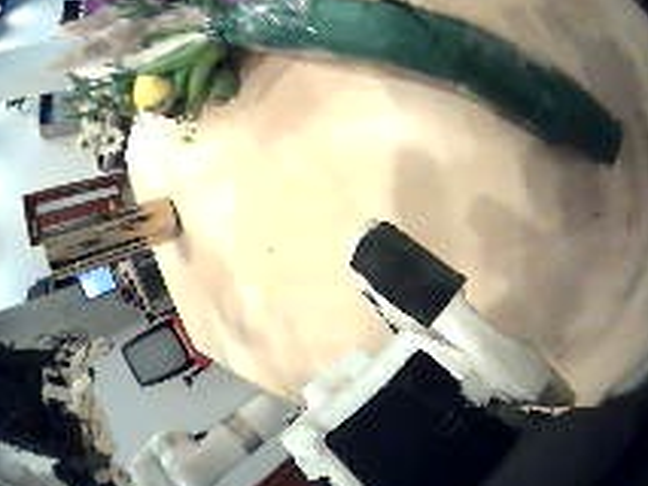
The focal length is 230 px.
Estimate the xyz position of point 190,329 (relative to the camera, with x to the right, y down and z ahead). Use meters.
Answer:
(-0.425, 0.304, 0.662)

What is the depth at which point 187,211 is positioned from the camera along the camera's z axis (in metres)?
0.39

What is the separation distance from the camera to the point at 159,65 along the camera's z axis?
120 mm

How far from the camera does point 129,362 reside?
1300 millimetres

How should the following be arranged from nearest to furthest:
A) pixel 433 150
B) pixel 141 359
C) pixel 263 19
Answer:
pixel 263 19 < pixel 433 150 < pixel 141 359

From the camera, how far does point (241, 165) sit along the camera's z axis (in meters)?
0.26

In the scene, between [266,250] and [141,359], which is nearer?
[266,250]

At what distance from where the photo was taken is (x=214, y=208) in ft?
1.06

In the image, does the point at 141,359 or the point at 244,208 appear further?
the point at 141,359

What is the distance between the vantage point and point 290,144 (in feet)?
0.68

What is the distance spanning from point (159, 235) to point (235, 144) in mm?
295

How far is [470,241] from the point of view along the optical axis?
0.512 ft

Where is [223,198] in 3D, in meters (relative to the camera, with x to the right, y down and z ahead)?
(-0.142, -0.061, 0.302)

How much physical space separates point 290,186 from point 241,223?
108 millimetres

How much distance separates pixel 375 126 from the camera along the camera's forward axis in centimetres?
16.0

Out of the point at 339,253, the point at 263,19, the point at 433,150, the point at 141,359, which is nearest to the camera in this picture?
the point at 263,19

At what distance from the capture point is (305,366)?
1.080 feet

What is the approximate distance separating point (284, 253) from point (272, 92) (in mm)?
178

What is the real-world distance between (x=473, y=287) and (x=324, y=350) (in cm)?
19.7

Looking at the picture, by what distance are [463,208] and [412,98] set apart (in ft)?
0.27

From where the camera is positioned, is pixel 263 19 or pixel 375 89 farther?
pixel 375 89

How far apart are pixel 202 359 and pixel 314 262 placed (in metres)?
1.73

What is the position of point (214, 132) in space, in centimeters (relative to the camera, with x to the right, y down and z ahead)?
(-14.5, -14.9, 26.3)
